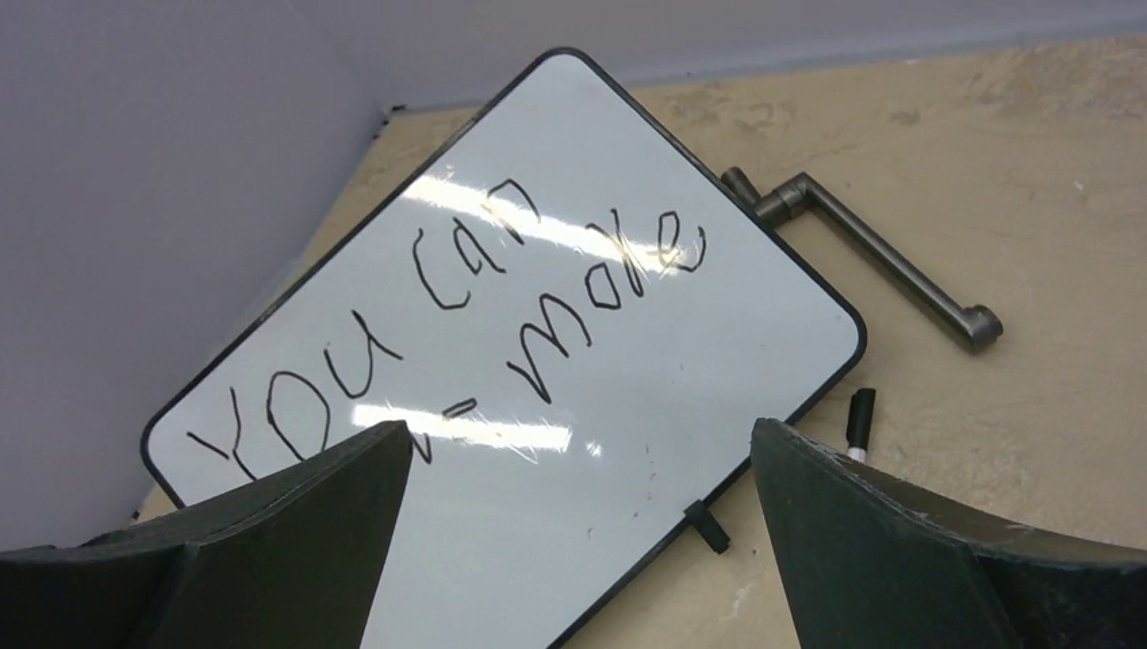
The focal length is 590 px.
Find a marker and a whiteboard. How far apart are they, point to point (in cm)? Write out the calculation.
Marker: at (862, 406), depth ~ 37.5 cm
Whiteboard: at (559, 310), depth ~ 39.0 cm
Gap in the image plane ~ 20.4 cm
Depth gap = 39.0 - 37.5 = 1.5 cm
Total distance = sqrt(gap in the image plane**2 + depth gap**2) = sqrt(20.4**2 + 1.5**2) = 20.5 cm
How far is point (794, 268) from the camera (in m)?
0.380
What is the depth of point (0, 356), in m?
0.600
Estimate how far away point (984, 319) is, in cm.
35.4
